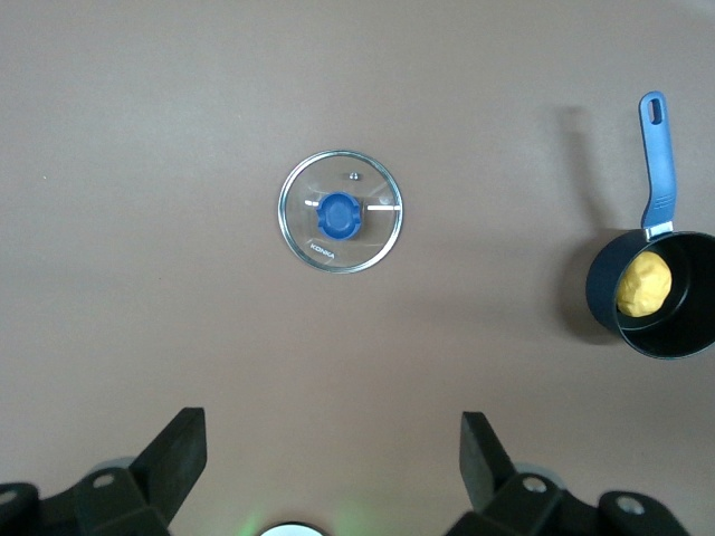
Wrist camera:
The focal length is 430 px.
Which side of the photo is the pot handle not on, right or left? left
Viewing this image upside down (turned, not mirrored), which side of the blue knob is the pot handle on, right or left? left
